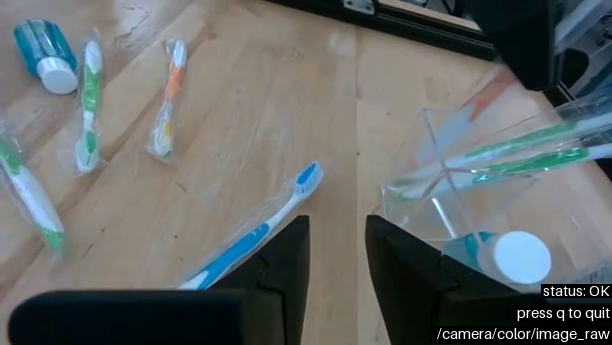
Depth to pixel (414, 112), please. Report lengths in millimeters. 350 millimetres
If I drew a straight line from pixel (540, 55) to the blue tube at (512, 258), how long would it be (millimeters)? 102 millimetres
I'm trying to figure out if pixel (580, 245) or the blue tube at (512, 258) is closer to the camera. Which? the blue tube at (512, 258)
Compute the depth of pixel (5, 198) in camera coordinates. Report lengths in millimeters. 186 millimetres
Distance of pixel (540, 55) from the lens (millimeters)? 154 millimetres
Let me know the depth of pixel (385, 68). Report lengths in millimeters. 407 millimetres
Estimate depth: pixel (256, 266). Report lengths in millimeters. 68 millimetres
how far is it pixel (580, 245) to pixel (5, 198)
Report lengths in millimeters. 429 millimetres
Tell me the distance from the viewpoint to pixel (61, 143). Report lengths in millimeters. 220 millimetres
